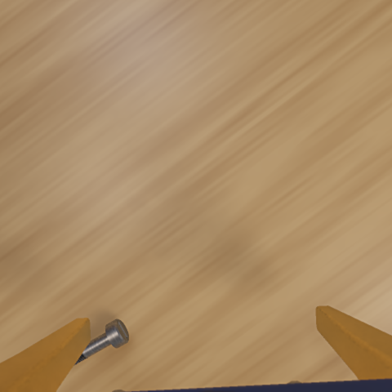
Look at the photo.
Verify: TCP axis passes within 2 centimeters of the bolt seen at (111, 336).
no
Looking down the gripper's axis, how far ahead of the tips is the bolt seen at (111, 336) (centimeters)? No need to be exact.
Approx. 2 centimeters.
